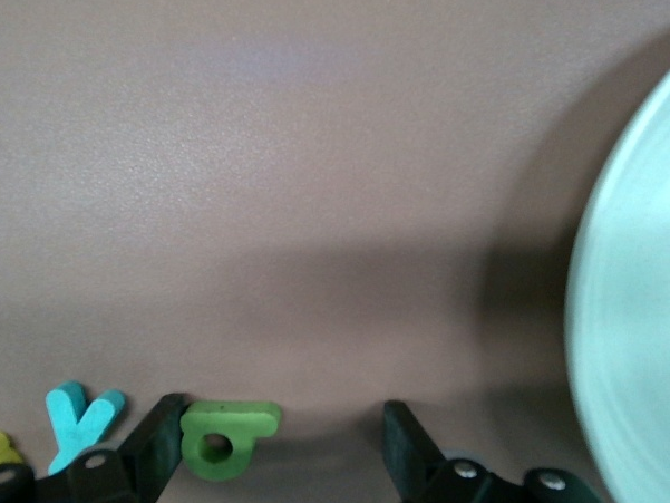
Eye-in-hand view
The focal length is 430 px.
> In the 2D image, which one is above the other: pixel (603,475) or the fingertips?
the fingertips
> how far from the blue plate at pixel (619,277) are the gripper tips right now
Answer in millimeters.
121 mm
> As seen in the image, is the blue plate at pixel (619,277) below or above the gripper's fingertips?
above
